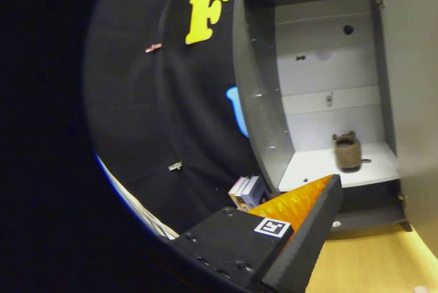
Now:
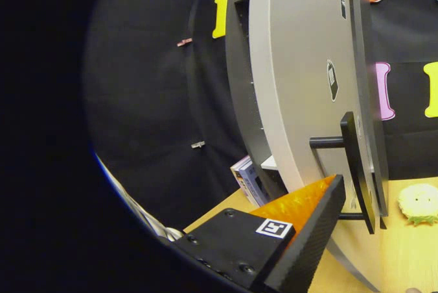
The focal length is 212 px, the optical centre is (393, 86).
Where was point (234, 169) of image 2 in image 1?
[233, 194]
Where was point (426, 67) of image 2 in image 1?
hidden
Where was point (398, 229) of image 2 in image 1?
hidden
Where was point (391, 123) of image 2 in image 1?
hidden
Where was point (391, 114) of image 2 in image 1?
hidden
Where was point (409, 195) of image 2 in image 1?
out of view
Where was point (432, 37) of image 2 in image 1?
hidden
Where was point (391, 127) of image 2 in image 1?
hidden
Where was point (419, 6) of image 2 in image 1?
hidden
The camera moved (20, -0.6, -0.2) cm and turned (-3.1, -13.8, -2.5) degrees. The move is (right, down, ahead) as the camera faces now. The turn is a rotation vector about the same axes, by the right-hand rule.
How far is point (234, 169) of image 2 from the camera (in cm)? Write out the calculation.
Same point in image 1: (233, 194)
Lens distortion: too large to triangulate
Depth ≈ 57.3 cm
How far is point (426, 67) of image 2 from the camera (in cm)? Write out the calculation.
Same point in image 1: hidden, so can't triangulate
Depth ≈ 98.1 cm
